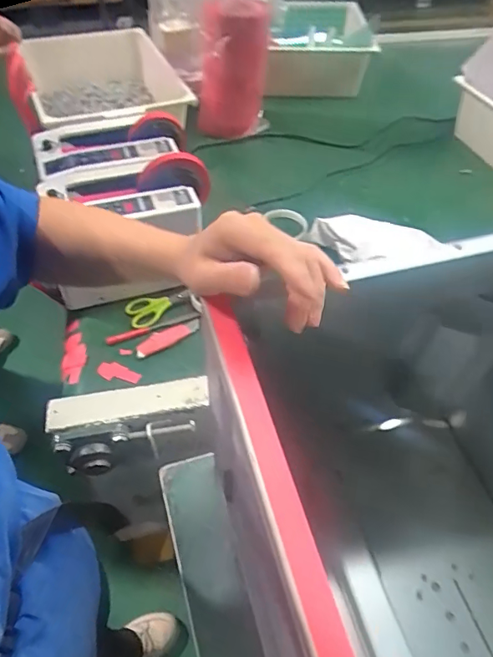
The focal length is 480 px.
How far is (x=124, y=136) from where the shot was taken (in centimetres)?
76.8

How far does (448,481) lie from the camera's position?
1.990 feet

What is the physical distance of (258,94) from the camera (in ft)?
3.291

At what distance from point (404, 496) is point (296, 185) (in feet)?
2.290

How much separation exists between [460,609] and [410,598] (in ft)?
0.168

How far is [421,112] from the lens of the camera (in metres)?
1.088

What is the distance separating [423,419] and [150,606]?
82.1cm

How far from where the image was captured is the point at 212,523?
1.773 ft

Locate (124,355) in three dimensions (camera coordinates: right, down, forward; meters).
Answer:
(-0.168, 0.037, 0.659)

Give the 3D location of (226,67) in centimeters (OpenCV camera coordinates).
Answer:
(-4.1, -52.0, 95.3)

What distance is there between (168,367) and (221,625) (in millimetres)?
312

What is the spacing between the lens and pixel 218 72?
0.971 meters

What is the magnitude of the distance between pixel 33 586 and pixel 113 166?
556 mm

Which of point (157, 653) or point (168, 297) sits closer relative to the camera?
point (168, 297)

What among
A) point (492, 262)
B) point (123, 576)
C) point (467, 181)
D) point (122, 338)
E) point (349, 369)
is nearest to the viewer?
point (492, 262)

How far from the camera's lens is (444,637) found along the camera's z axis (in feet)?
1.563

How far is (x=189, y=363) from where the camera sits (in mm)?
658

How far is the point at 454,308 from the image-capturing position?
1.345 ft

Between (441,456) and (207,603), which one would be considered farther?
(441,456)

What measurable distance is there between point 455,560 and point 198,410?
1.103ft

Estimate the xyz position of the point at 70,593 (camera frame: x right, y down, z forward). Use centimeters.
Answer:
(-15.9, 23.9, 43.2)

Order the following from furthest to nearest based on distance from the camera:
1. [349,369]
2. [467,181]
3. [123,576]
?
[123,576], [467,181], [349,369]
